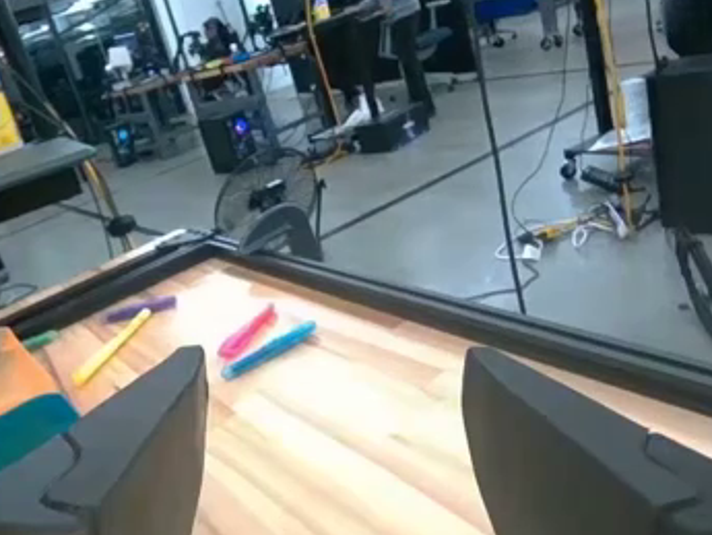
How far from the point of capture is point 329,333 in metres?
0.55

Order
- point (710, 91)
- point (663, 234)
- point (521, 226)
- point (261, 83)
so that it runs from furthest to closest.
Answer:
point (261, 83) → point (521, 226) → point (663, 234) → point (710, 91)

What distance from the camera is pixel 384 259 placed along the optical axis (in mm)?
2855

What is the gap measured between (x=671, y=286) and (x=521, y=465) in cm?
211.2

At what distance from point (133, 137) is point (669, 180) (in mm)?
4157

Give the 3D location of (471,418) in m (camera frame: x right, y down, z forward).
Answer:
(0.017, 0.023, 0.104)

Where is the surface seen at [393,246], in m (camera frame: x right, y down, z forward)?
(0.151, -0.090, 2.949)

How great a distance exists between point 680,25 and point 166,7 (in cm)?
357.5

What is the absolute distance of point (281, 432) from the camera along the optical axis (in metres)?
0.44

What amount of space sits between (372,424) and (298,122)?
15.437 feet

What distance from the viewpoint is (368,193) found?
3760 millimetres

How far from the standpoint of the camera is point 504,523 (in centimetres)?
9.4

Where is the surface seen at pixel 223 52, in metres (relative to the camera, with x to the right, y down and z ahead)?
(-0.993, -1.601, 4.881)

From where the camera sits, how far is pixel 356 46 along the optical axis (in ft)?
14.69

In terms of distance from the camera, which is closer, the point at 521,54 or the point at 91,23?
the point at 91,23

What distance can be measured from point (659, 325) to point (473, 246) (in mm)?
957

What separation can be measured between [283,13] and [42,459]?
16.340 ft

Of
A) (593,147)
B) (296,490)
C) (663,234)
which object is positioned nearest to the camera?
(296,490)

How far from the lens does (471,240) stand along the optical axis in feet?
9.16

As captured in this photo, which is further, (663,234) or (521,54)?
(521,54)

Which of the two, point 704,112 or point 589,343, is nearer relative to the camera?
point 589,343

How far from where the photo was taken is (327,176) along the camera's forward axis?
432.4cm

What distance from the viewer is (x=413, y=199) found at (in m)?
3.48
